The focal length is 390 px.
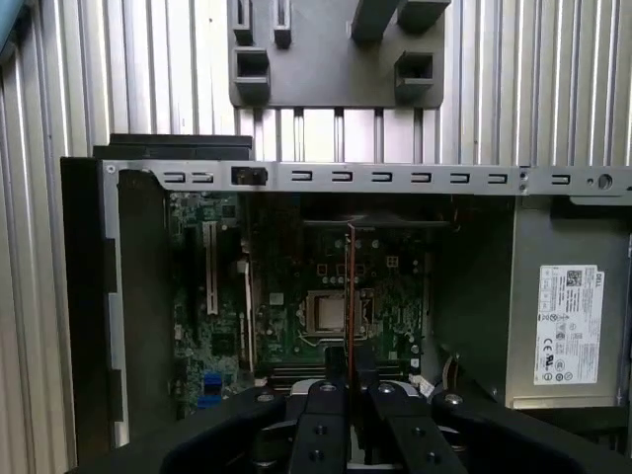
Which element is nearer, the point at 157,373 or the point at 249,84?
the point at 157,373

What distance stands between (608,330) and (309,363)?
24.7 centimetres

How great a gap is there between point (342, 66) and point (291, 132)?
0.078 m

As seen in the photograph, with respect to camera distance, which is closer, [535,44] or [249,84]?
[249,84]

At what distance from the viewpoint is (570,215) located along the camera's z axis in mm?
230

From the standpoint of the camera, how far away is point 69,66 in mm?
358

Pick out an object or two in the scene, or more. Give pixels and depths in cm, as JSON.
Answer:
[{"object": "case wall", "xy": [138, 296], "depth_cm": 25.9}, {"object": "grey holder tray", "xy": [336, 69], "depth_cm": 36.8}, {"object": "slatted table", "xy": [80, 80], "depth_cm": 36.0}]

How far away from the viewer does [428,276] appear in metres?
0.391

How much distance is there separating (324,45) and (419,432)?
0.357 metres

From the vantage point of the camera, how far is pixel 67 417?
15.42 inches

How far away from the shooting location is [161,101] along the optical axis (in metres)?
0.367

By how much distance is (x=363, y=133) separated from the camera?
1.248 feet

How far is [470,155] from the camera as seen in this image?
0.387 m

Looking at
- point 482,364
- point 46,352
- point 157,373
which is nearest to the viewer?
point 482,364

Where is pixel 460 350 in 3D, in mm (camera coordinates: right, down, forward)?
(119, 90, 320)

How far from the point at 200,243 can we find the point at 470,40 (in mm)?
324

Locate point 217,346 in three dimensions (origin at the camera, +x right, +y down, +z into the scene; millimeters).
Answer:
(-97, 102, 381)

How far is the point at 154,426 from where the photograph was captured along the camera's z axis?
296 millimetres
